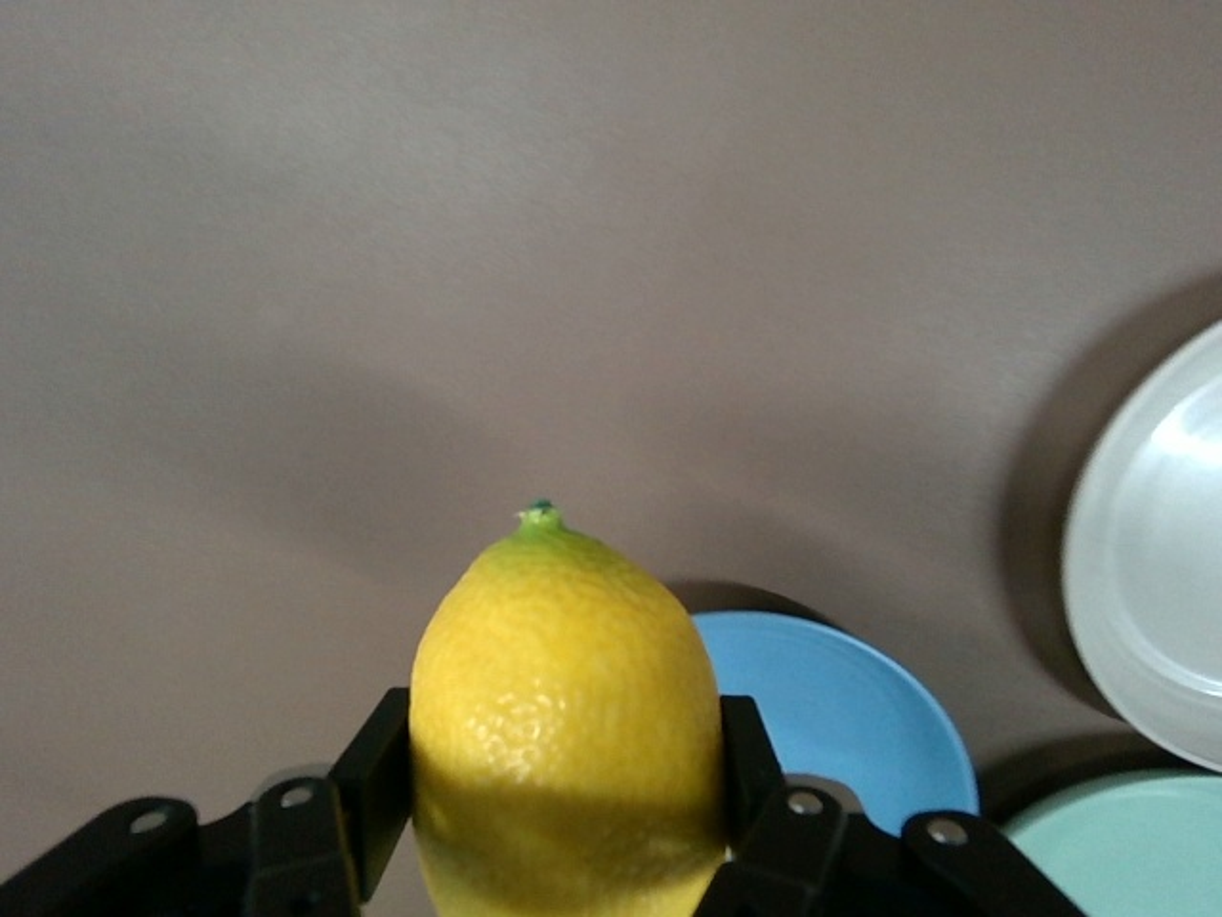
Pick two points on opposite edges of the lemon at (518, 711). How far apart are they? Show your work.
Actual span ≈ 5.7 cm
Edges: (409, 716), (718, 704)
Span in the image = √((718 - 409)² + (716 - 704)²) = 309 px
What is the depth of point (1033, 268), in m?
0.278
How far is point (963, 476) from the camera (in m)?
0.298
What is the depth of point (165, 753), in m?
0.351
